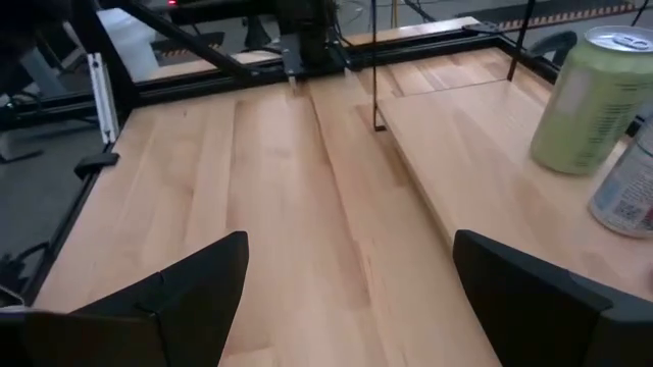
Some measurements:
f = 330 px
(1) to point at the green aluminium drink can @ (x=604, y=85) how must the gripper move in left right and up down
(in cm) No need to be exact. Answer in a sentence.
Solution: For the TCP to aim directly at the green aluminium drink can @ (x=604, y=85), the required in-plane correction is 21 cm to the right and 4 cm up.
(2) How deep is the green aluminium drink can @ (x=604, y=85) relative to the fingertips, in the gripper's pointing direction? (in cm) No need to be exact. Answer in a sentence.
Solution: In the pointing direction, the distance still to close between the jaws and the green aluminium drink can @ (x=604, y=85) is 18 cm.
